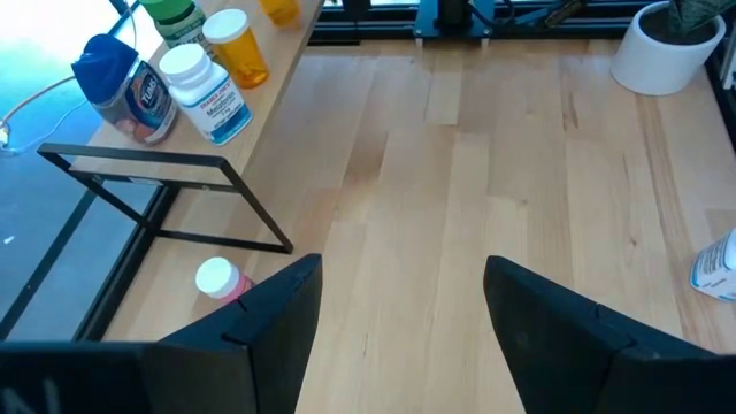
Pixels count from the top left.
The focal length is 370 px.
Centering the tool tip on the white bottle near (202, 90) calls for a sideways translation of 15.3 cm to the left.
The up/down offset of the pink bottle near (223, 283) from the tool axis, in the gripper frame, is 13.7 cm down.
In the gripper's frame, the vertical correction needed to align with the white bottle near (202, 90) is 4.4 cm up.
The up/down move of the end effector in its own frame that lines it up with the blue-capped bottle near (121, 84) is 4.9 cm up.
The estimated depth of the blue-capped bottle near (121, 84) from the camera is 32.1 cm.
